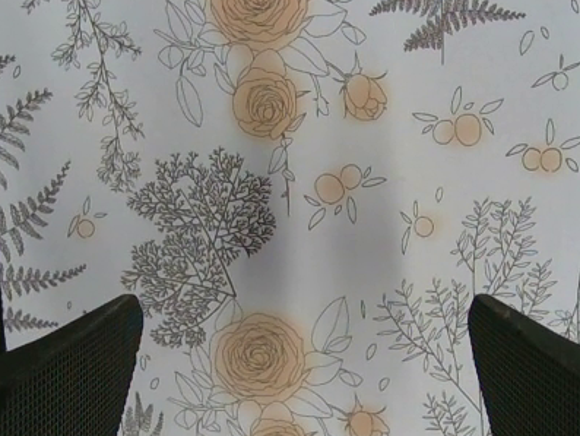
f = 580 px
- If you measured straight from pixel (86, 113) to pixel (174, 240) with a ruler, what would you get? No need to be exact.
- 6 cm
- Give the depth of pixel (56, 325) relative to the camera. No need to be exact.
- 24 cm
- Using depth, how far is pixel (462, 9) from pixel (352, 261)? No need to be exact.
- 11 cm
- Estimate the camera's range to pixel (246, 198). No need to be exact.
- 24 cm
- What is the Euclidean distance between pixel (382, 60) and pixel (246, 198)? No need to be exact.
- 8 cm
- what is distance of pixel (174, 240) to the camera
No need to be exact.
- 24 cm
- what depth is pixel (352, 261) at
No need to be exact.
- 24 cm
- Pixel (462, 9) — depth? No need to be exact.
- 23 cm
